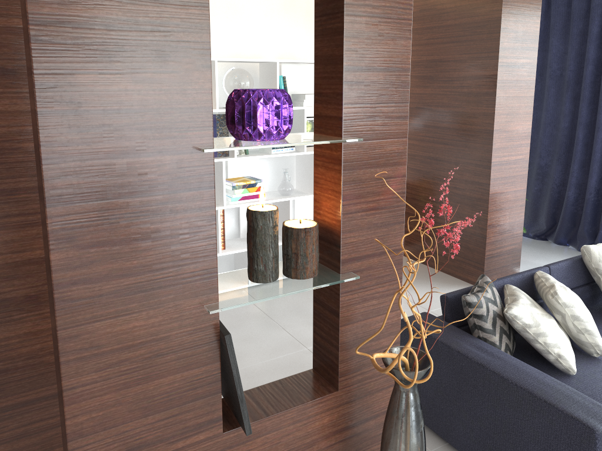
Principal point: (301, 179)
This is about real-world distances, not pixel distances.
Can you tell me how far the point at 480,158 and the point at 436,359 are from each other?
2.14m

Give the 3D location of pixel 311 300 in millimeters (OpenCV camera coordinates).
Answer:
(83, 935, 3985)

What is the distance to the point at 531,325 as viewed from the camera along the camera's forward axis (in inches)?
94.9

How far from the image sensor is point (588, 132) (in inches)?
198

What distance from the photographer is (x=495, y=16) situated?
152 inches

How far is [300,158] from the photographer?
4380mm

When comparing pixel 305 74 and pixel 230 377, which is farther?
pixel 305 74

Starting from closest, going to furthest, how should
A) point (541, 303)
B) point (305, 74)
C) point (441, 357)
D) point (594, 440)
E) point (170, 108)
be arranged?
point (170, 108) → point (594, 440) → point (441, 357) → point (541, 303) → point (305, 74)

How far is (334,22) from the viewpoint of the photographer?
104 cm

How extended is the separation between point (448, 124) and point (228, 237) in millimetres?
2060

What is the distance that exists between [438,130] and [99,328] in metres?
3.97

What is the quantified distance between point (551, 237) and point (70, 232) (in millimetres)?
5513

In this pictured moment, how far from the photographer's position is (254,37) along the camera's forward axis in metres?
4.09

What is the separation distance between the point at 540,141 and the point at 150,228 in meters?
5.32

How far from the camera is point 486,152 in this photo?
4049 mm

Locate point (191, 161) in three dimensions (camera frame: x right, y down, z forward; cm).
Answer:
(-19, -3, 89)

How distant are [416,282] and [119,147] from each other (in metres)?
3.86

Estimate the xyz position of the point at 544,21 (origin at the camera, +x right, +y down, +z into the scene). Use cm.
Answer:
(247, -161, 528)

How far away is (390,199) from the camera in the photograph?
45.0 inches

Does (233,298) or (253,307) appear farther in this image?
(253,307)

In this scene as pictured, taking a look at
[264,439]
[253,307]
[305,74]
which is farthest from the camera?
[305,74]

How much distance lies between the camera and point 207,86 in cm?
89

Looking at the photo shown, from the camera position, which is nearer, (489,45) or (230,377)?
(230,377)
